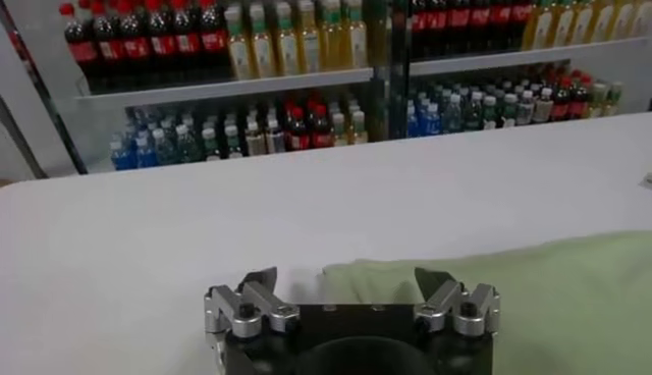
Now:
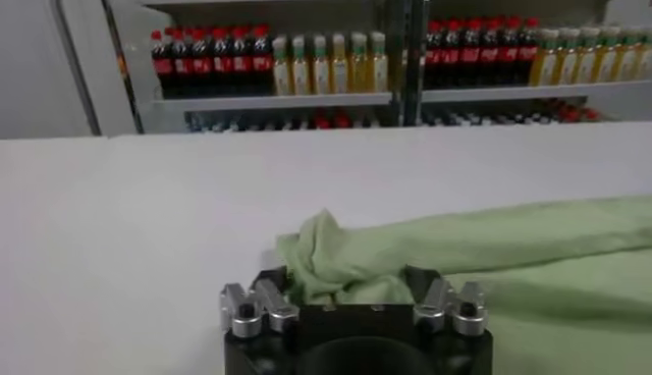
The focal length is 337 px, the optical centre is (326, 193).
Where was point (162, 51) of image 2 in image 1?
[79, 31]
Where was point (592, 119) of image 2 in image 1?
[586, 85]
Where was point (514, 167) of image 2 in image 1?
[636, 206]
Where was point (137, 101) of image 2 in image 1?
[52, 97]
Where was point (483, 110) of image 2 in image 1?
[470, 79]
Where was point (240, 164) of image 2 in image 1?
[213, 234]
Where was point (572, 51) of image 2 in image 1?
[568, 7]
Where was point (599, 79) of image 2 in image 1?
[594, 39]
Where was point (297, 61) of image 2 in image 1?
[258, 36]
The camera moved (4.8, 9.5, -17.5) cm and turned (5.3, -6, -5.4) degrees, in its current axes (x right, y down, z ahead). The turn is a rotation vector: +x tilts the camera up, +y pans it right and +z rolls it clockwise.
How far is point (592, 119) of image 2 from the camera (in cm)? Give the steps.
Same point in image 1: (586, 85)
Lens distortion: small
Corrected for the turn = (586, 85) rotated by (-5.3, 6, 5.4) degrees = (649, 138)
Parallax in x = 649 − 592 = 57 px
Pixels from centre = 649 − 326 = 323 px
Depth = (focal length × move right − pixels from centre × move ahead) / parallax = (337 × 4.8 − 323 × (-17.5)) / 57 = (1617.6 − (-5652.5)) / 57 = 7270.1 / 57 = 127.5 cm
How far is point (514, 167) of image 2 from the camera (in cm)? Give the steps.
Same point in image 1: (636, 206)
Lens distortion: small
Corrected for the turn = (636, 206) rotated by (-5.3, 6, 5.4) degrees = (709, 275)
Parallax in x = 709 − 514 = 195 px
Pixels from centre = 709 − 326 = 383 px
Depth = (focal length × move right − pixels from centre × move ahead) / parallax = (337 × 4.8 − 383 × (-17.5)) / 195 = (1617.6 − (-6702.5)) / 195 = 8320.1 / 195 = 42.7 cm
